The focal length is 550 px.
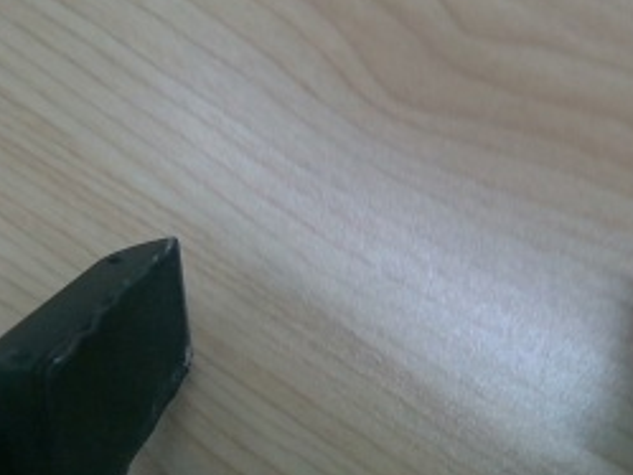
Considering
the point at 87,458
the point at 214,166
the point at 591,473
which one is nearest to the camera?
the point at 87,458

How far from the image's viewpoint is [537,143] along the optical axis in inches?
4.44

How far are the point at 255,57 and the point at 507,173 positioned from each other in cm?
6.3

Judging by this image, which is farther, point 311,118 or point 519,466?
point 311,118

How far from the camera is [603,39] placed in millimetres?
120

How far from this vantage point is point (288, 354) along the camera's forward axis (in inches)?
4.08

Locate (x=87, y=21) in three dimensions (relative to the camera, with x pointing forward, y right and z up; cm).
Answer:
(13.9, -5.4, 5.2)

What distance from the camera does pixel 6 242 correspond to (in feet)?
0.391

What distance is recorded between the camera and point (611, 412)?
9.4 cm

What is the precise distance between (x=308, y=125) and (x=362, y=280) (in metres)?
0.037

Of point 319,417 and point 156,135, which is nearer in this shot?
point 319,417

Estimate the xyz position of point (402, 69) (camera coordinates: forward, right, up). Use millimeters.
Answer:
(123, 20, 38)

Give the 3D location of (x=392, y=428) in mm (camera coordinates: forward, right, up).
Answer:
(97, 14, -34)

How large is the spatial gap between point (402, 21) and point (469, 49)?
0.057ft

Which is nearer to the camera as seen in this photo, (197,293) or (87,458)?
(87,458)

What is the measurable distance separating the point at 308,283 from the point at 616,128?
7.4 cm

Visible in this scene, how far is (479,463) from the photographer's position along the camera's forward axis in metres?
0.094

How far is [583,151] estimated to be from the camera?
11.1cm

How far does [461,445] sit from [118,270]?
0.207ft

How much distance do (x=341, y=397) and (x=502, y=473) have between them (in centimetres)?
3.1

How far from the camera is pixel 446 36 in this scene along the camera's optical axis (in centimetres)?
12.5

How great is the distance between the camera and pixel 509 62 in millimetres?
121

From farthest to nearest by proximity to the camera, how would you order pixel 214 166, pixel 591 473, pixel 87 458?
pixel 214 166
pixel 591 473
pixel 87 458
